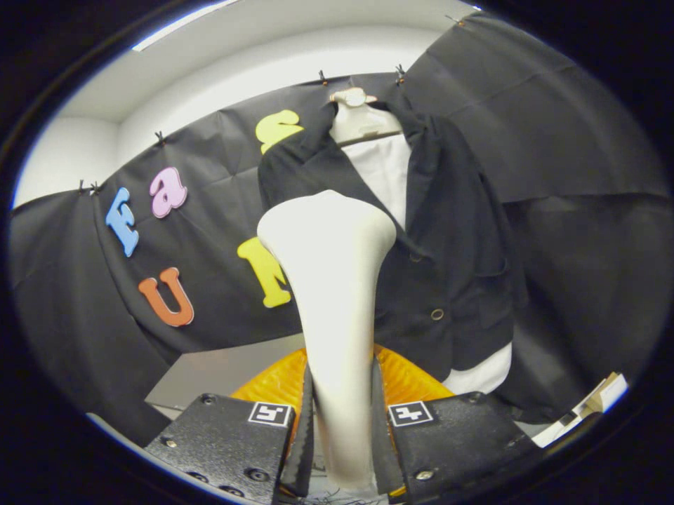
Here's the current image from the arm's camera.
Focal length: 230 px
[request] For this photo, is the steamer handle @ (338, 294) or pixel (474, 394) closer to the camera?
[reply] Pixel (474, 394)
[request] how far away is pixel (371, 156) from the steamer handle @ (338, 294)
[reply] 30.8 centimetres
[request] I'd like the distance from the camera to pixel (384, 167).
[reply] 34.3 centimetres
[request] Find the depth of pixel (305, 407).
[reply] 7.1 centimetres
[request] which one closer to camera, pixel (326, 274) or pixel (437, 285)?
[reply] Pixel (326, 274)
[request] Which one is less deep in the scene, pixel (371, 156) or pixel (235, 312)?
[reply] Pixel (371, 156)
